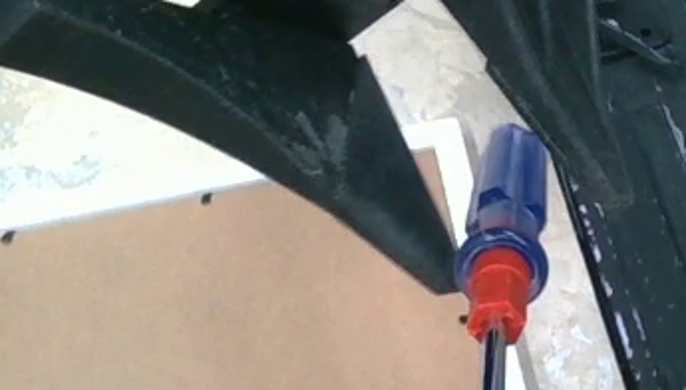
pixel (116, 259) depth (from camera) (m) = 0.449
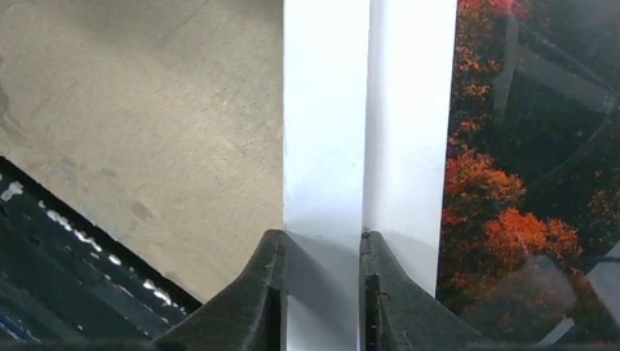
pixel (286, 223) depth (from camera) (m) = 0.141
